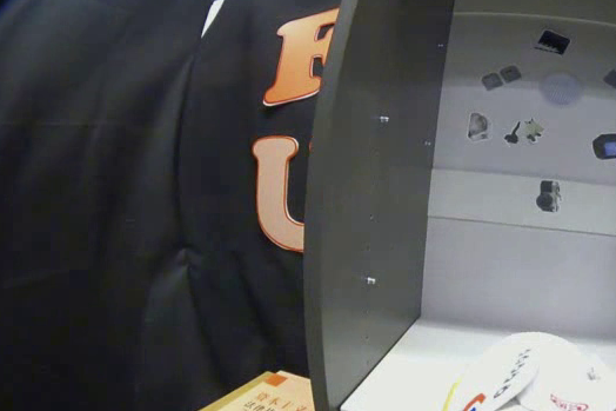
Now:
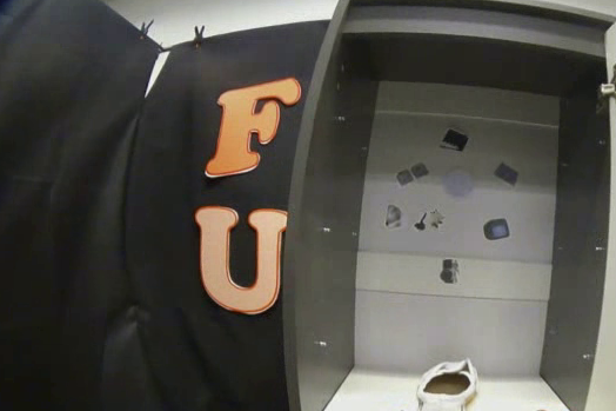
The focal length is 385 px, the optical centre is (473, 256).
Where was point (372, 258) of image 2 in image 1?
[449, 177]
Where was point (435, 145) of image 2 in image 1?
[529, 46]
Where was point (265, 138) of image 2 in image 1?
[327, 60]
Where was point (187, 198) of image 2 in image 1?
[245, 130]
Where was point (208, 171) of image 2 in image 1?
[266, 100]
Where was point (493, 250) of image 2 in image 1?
[604, 172]
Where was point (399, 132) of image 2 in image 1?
[483, 33]
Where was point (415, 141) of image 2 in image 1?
[504, 43]
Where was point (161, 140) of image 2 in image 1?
[214, 75]
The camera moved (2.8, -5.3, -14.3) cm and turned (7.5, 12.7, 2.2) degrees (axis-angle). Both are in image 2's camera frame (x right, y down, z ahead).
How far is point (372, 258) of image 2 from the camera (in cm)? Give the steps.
Same point in image 1: (449, 177)
Lens distortion: too large to triangulate
Depth by eye ≈ 65.9 cm
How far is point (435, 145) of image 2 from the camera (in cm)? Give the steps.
Same point in image 1: (529, 46)
Lens distortion: too large to triangulate
Depth by eye ≈ 67.8 cm
